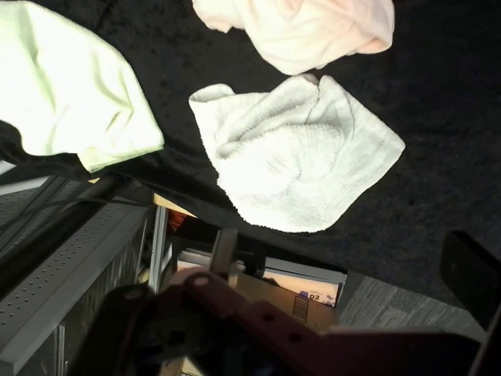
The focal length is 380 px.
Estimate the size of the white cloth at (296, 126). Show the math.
Physical span ≈ 17.2 cm
Edges: (227, 193), (339, 85)
Span in the image = √((339 - 227)² + (193 - 85)²) = 156 px
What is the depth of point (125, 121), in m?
0.449
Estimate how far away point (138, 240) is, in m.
1.514
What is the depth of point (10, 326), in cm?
93.3
